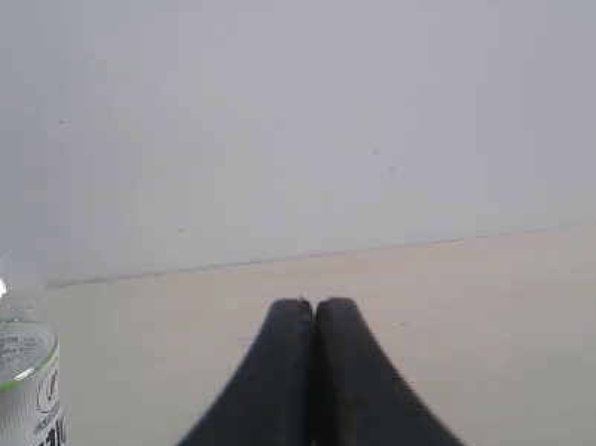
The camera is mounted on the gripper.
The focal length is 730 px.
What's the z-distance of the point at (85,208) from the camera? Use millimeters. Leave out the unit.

693

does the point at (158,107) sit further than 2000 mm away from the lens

No

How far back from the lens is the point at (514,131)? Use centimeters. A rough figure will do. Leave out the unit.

69

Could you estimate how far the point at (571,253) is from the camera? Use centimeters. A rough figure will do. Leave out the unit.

67

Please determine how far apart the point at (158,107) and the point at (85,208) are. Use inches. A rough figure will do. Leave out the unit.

5

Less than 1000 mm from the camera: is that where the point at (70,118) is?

Yes

